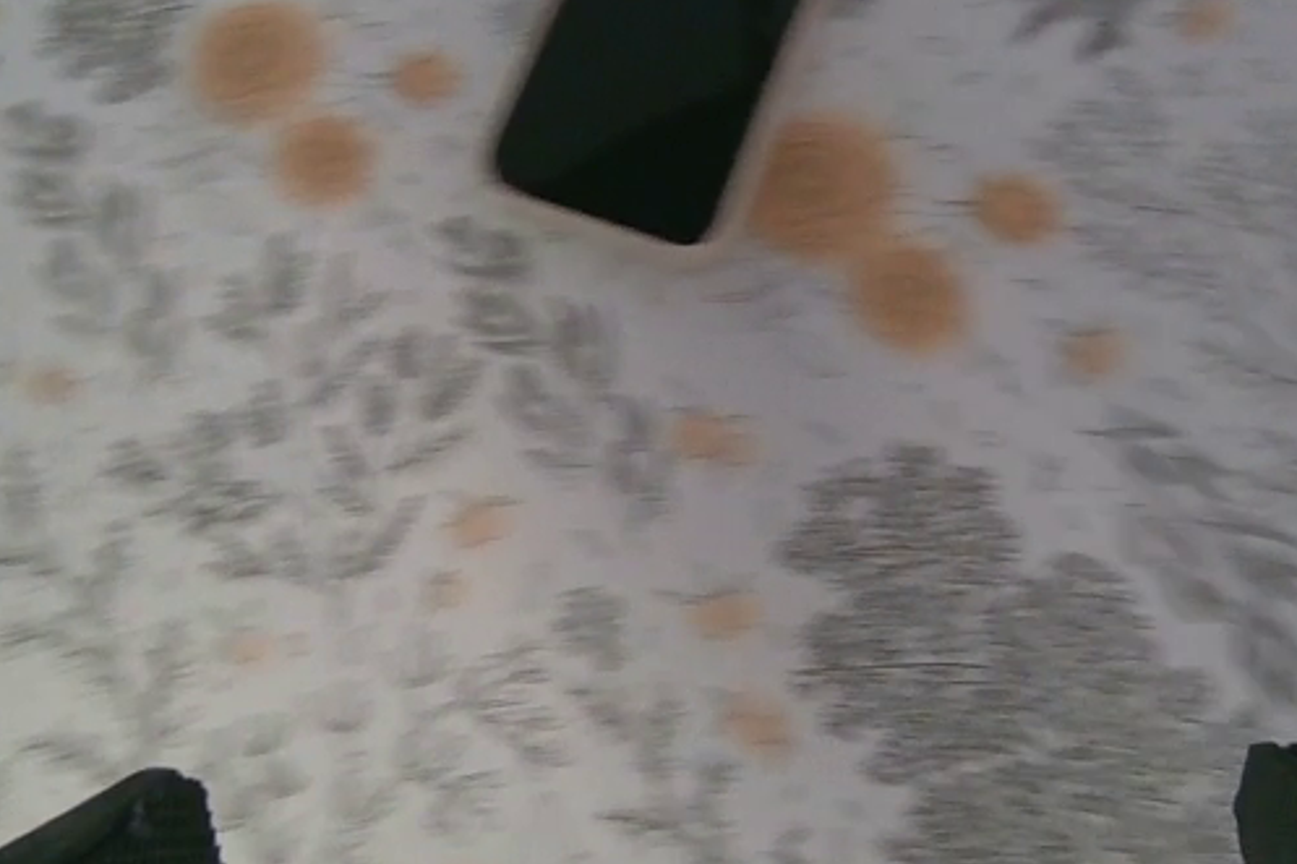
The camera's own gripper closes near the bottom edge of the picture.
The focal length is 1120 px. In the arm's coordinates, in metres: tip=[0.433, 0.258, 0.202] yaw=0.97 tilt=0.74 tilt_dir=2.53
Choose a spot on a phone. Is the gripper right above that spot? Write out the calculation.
Phone: pixel (640, 90)
Spot straight below the gripper: (745, 784)
Gap right in the picture: about -0.027 m
Gap up in the picture: about 0.184 m
Picture right, in the arm's axes = (cos(yaw), sin(yaw)) = (cos(0.97), sin(0.97)) = (0.565, 0.825)
Picture up, in the arm's axes = (-sin(yaw), cos(yaw)) = (-0.825, 0.565)
Move = gap right * picture right + gap up * picture up = -0.027 * (0.565, 0.825) + 0.184 * (-0.825, 0.565) = (-0.167, 0.082) m
Goal = tip + move = (0.433, 0.258) + (-0.167, 0.082) = (0.266, 0.340) m
Distance to move = sqrt((-0.167)^2 + 0.082^2) = 0.186 m
Lined up (within 0.02 m)? 0.186 >= 0.02, so no
